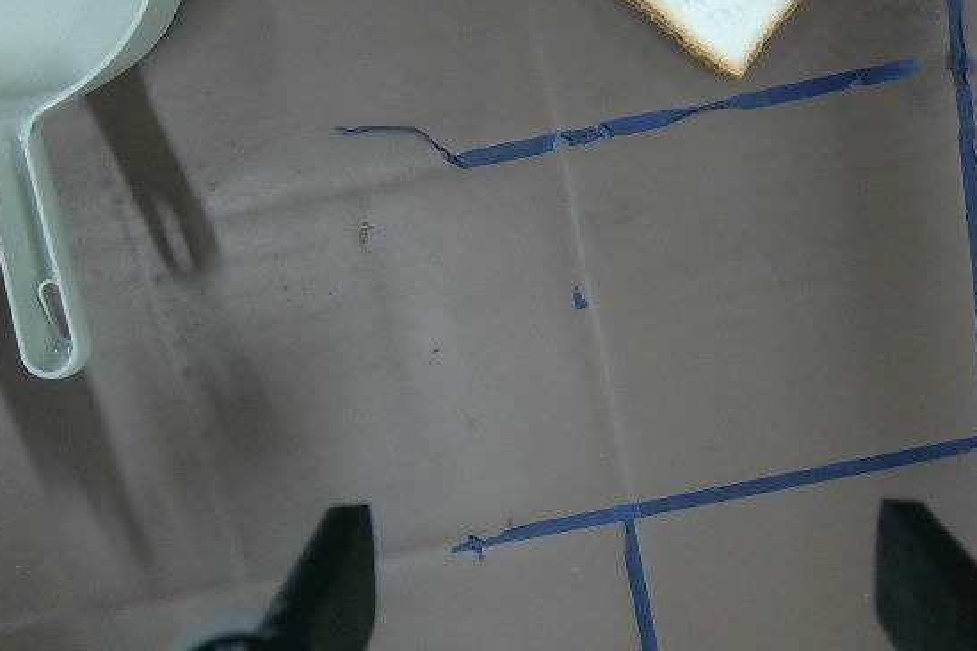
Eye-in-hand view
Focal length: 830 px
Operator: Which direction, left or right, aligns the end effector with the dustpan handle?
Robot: Left.
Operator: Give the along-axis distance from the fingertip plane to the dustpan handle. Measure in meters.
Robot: 0.258 metres.
